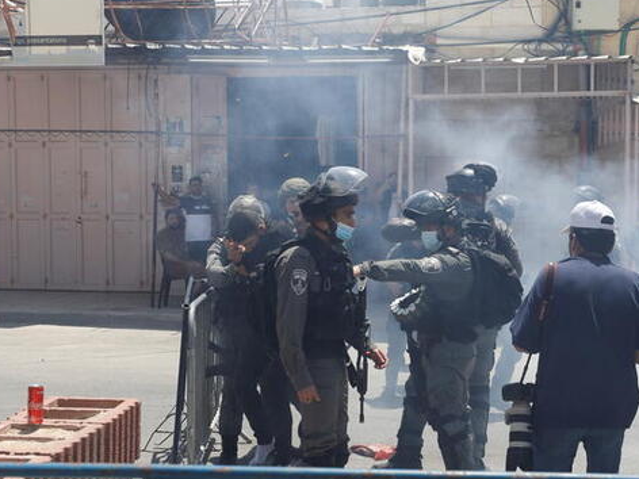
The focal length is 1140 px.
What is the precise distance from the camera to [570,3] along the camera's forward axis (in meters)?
16.8

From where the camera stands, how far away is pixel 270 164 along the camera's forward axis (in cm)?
1729

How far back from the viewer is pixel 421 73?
16.6 metres

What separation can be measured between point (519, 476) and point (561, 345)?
190cm

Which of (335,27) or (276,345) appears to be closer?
(276,345)

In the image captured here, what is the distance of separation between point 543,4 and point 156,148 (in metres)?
6.20

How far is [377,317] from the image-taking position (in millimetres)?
15122

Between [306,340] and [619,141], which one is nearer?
[306,340]

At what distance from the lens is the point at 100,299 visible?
16.8 meters

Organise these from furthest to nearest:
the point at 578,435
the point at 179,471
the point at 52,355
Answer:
the point at 52,355
the point at 578,435
the point at 179,471

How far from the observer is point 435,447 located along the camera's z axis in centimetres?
832

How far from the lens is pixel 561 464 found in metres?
5.20

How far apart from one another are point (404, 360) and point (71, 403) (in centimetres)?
487

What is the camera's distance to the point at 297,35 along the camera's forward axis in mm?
17838

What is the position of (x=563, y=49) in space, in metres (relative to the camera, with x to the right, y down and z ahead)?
(3.61, -2.82, 17.04)

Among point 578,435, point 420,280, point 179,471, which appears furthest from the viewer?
point 420,280

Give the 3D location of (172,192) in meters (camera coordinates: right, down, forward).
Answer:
(-2.17, -0.69, 16.79)

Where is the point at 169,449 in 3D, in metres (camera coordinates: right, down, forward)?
(-1.04, 1.46, 7.91)

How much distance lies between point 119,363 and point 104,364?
0.17 m

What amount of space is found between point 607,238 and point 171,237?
11.0 metres

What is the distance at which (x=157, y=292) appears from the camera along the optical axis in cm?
1715

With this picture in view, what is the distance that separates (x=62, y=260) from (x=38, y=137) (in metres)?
1.94

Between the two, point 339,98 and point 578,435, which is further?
point 339,98
